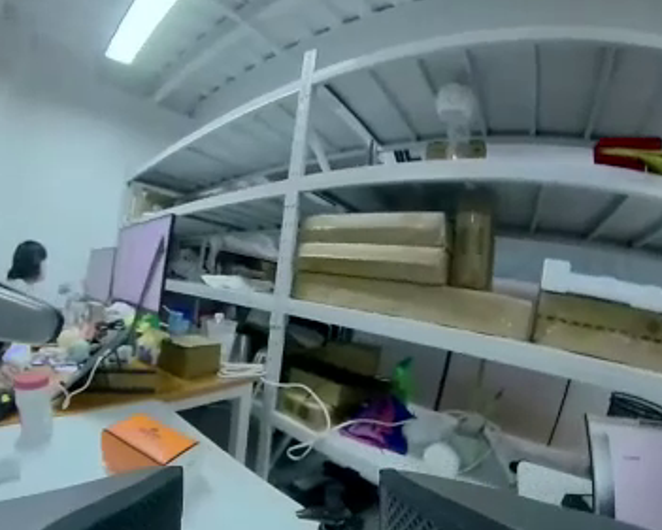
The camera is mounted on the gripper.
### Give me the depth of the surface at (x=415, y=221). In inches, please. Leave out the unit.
37.3

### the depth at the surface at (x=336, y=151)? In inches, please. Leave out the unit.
79.9

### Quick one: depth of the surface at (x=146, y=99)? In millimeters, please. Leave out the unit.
2765

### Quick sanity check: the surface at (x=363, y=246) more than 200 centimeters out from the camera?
no

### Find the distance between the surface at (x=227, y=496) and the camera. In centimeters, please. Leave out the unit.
39.0

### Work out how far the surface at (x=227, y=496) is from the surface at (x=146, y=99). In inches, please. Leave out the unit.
151.3

